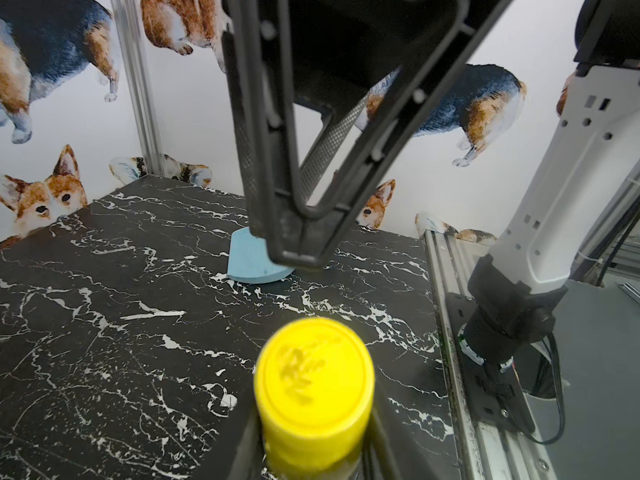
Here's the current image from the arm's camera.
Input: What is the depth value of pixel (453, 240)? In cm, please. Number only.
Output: 63.0
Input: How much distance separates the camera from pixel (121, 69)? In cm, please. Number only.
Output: 58.0
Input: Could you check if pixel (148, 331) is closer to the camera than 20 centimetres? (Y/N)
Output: N.
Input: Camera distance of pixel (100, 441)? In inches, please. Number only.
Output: 10.5
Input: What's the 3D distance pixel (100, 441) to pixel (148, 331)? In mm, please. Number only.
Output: 118
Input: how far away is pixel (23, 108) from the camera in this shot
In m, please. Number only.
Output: 0.442
